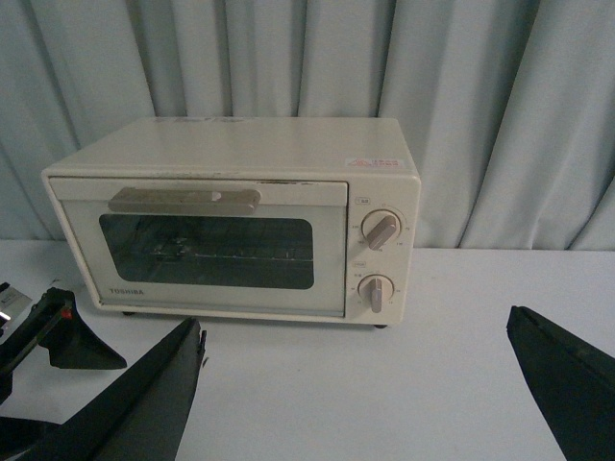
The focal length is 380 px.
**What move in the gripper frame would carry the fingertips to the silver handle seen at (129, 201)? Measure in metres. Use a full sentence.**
Move the gripper 0.171 metres to the left, 0.077 metres down and 0.239 metres forward.

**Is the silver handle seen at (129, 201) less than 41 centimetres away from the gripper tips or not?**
Yes

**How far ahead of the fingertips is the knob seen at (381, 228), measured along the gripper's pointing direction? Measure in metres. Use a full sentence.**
The along-axis distance from the fingertips to the knob seen at (381, 228) works out to 0.229 metres.

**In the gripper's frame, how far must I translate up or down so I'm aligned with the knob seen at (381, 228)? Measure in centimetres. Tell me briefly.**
Go 9.9 centimetres down.

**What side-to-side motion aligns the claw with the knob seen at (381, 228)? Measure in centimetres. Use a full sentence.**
The lateral shift required before the jaws line up with the knob seen at (381, 228) is 5.7 centimetres to the right.

